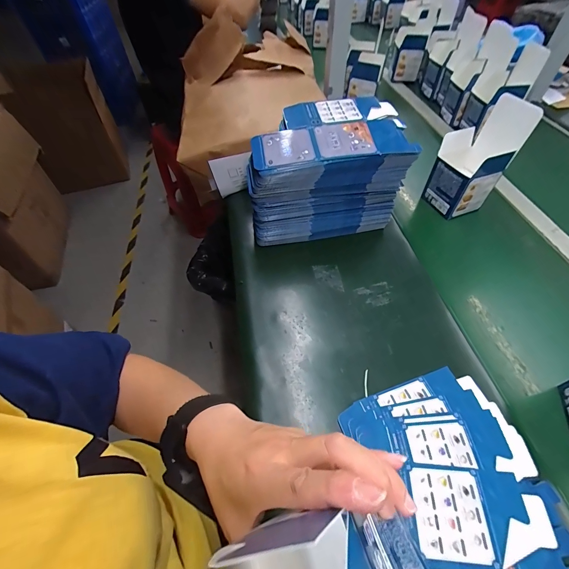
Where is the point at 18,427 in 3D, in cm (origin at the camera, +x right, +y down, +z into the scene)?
(-16.7, 9.0, 18.6)

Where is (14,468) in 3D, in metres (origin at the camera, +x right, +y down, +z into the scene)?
(-0.159, 0.108, 0.174)

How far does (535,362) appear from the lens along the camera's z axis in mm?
584

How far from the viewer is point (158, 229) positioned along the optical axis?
1.596 metres

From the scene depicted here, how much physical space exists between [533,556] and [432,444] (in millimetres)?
114

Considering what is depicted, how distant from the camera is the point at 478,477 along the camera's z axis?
310mm

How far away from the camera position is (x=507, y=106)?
0.465 meters

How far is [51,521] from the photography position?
0.574 ft

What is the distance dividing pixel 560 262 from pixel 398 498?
22.77 inches

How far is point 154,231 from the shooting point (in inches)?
62.35

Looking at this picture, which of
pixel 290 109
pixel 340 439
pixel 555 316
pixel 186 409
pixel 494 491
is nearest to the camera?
pixel 340 439

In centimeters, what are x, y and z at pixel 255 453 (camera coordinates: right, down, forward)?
(-1.8, 10.6, 18.7)

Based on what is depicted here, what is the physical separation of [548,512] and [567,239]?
0.459m

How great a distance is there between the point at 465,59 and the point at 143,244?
147.1 cm

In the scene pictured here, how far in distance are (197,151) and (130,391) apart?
449 mm

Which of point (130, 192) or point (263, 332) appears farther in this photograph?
point (130, 192)

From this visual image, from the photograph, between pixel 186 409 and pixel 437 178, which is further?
pixel 437 178

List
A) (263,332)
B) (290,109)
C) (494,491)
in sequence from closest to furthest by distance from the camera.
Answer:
(494,491) < (263,332) < (290,109)

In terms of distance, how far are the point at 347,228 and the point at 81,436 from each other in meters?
0.461

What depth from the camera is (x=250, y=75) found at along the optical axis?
713 millimetres

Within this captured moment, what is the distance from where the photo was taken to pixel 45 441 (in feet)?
0.638

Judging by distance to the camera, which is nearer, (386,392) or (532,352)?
(386,392)

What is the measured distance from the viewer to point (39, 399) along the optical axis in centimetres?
21.3
